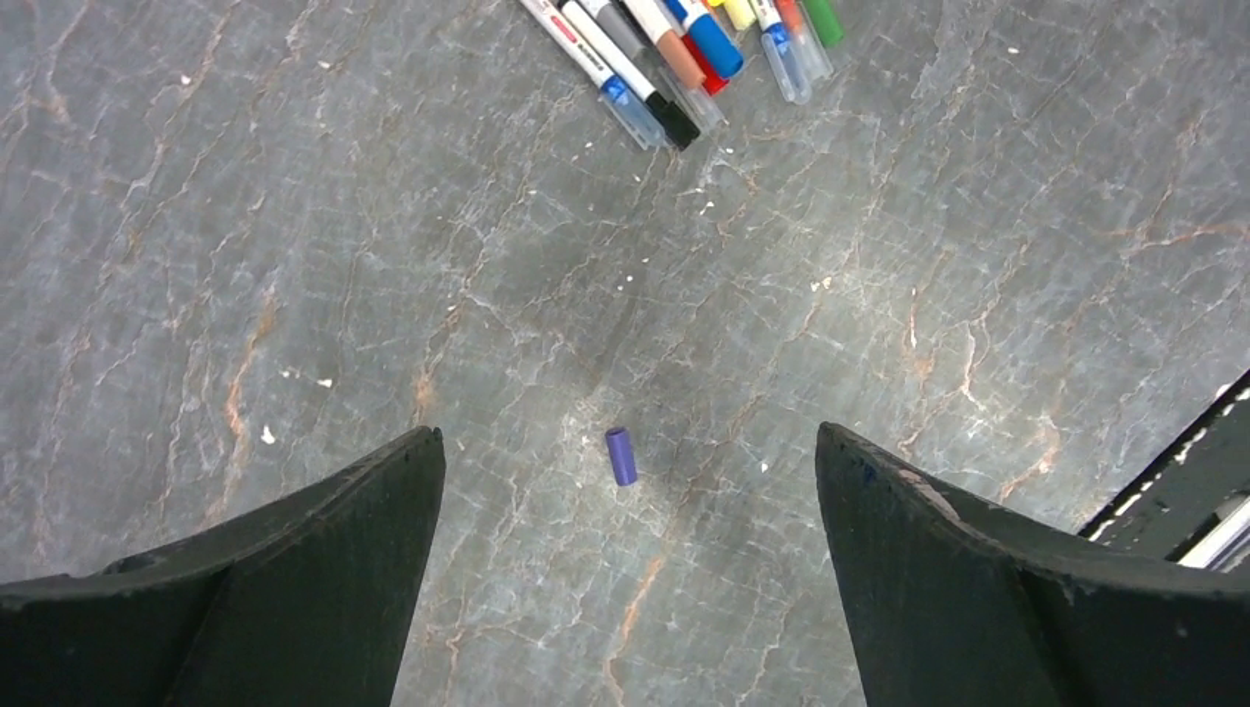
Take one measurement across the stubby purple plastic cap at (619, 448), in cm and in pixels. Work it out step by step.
Actual size ≈ 3.4 cm
Opposite edges: (615, 427), (628, 484)
Size in the image = sqrt((628 - 615)^2 + (484 - 427)^2) = 58 px
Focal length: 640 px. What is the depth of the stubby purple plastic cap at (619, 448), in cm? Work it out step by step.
Distance from the camera = focal length * actual size / size in the image = 640 * 3.4 / 58 = 37.5 cm
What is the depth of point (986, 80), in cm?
34.9
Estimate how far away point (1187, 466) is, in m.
0.364
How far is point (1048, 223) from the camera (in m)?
0.354
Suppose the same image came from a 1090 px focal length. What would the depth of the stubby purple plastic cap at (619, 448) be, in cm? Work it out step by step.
Distance from the camera = focal length * actual size / size in the image = 1090 * 3.4 / 58 = 63.9 cm
